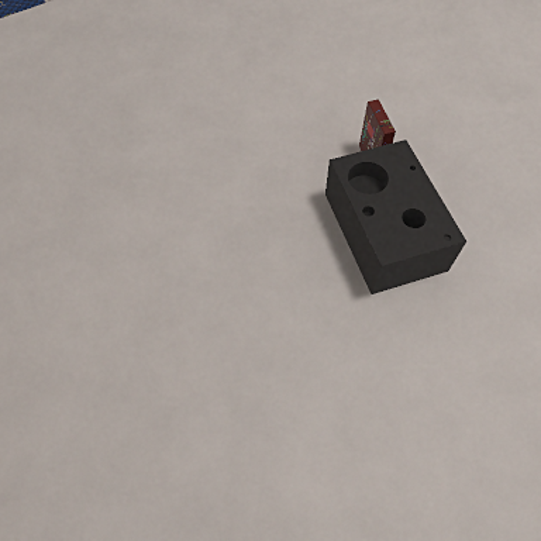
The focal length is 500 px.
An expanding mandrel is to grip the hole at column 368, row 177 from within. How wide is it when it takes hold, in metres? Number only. 0.04
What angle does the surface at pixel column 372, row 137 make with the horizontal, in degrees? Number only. 90
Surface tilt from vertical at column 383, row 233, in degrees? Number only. 90
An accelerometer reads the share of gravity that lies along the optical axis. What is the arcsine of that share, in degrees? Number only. 62
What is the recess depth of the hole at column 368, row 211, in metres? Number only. 0.01
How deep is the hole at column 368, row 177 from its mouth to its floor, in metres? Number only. 0.02
